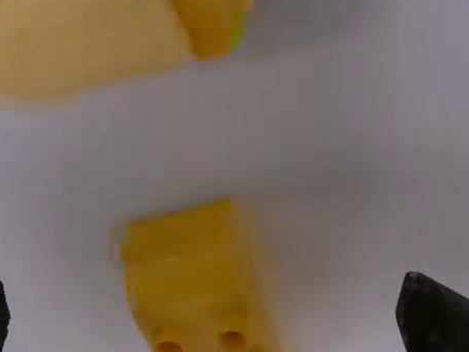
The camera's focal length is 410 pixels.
[request] How far away from the fingertips is the yellow block at x=193, y=281? [meters] Answer in JSON.
[reply] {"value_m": 0.004}
